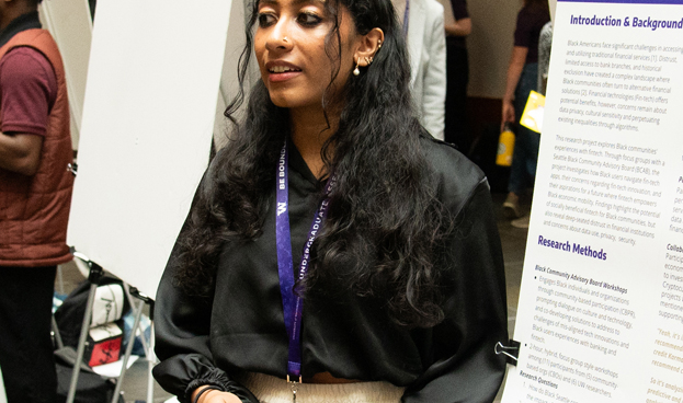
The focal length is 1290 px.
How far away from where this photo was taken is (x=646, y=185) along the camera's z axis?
6.02ft

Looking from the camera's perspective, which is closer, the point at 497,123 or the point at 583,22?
the point at 583,22

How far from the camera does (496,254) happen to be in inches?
79.4

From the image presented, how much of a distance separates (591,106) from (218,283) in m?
0.63

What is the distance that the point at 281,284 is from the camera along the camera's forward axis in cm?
200

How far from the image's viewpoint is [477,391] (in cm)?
198

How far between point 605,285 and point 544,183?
0.65 ft

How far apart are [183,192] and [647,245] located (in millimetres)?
1224

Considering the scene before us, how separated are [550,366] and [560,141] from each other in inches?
13.2

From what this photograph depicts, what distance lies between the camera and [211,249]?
207cm

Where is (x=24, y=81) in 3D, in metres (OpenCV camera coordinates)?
(-0.98, -0.38, 3.98)

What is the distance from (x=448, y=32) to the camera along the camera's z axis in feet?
35.2

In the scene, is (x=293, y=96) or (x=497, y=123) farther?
(x=497, y=123)

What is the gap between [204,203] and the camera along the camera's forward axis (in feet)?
6.96

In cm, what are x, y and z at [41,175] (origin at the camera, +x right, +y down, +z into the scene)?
(-95, -9, 405)

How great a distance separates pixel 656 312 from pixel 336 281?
0.45m

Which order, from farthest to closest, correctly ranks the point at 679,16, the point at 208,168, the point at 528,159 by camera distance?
the point at 528,159
the point at 208,168
the point at 679,16

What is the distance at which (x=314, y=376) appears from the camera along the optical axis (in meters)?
2.00

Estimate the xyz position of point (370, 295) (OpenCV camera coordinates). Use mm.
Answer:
(42, 139, 1933)

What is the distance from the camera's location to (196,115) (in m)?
2.78

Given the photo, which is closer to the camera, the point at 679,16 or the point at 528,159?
the point at 679,16

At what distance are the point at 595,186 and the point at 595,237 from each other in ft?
0.24

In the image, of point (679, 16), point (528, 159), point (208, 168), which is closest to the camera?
point (679, 16)
